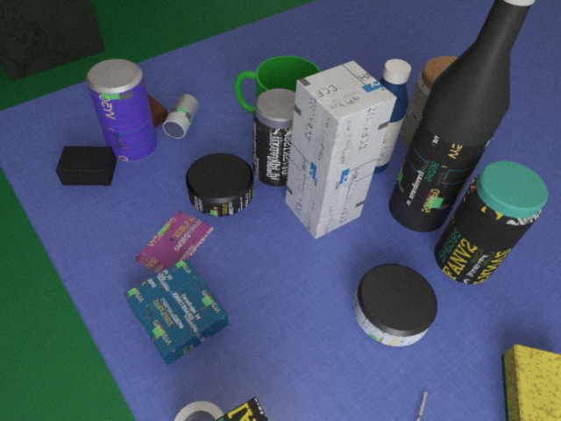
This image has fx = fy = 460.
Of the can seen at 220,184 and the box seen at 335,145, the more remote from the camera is the can.
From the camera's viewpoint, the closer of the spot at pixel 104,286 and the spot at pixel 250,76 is the spot at pixel 104,286.
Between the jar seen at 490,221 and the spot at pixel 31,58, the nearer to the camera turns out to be the jar seen at 490,221.
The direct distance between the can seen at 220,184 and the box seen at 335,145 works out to 18 centimetres.
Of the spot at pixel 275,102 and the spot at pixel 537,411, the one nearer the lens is the spot at pixel 537,411.
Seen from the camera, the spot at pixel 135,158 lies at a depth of 62 centimetres.
